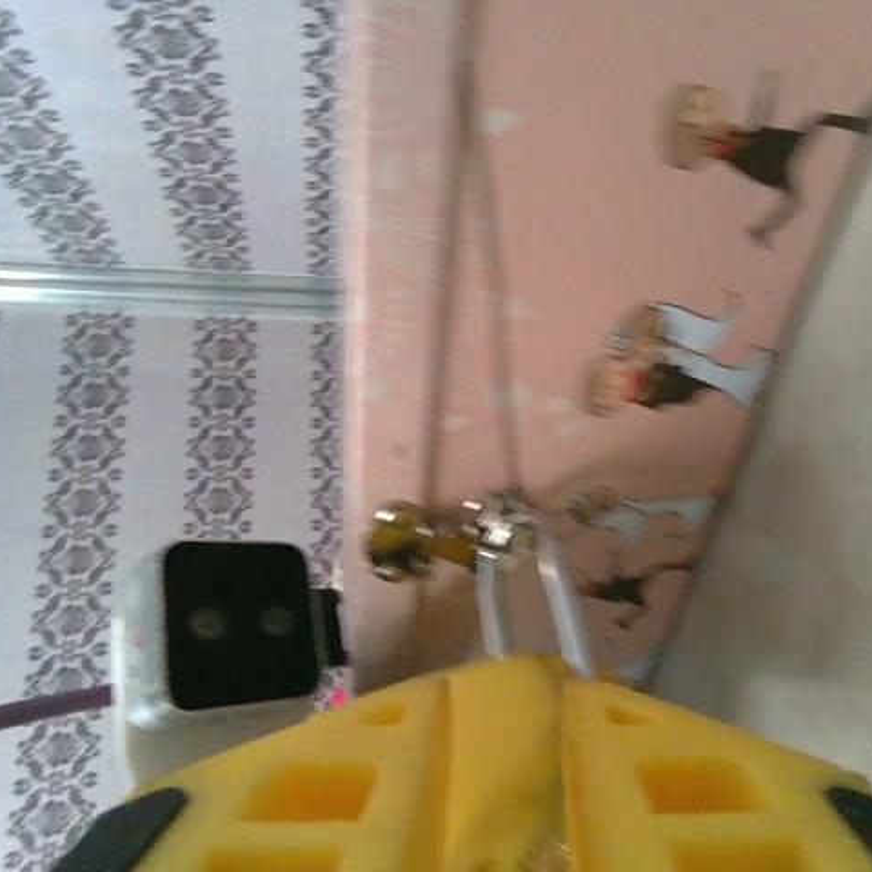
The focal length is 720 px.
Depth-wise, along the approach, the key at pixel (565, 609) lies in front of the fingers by 31 mm.
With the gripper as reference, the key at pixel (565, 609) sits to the right.
